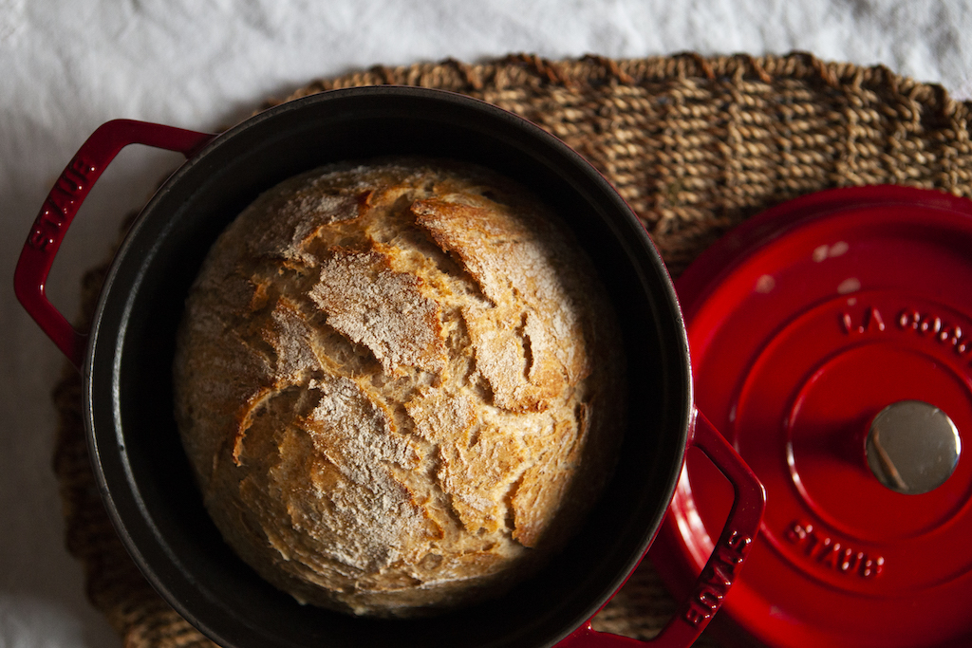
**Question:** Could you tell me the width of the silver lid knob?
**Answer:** Around 4.1 cm

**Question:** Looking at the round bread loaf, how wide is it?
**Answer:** Around 17.7 cm

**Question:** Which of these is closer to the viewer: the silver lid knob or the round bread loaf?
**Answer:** The round bread loaf

